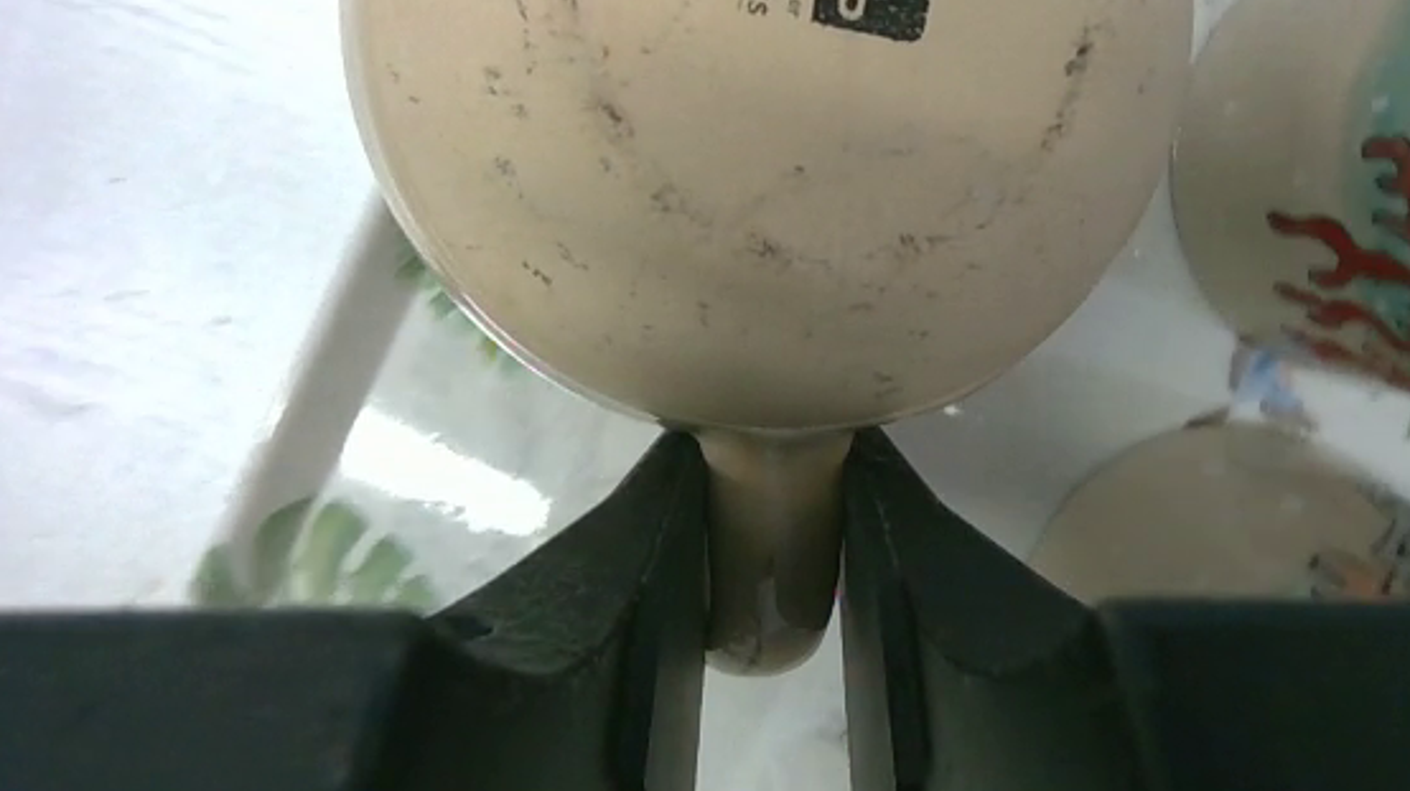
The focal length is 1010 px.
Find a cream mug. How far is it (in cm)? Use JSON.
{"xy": [769, 29], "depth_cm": 8.3}
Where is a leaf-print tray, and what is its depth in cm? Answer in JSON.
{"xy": [421, 461], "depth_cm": 19.9}
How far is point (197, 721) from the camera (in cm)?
3.2
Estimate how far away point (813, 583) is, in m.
0.123
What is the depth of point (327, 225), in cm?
19.2
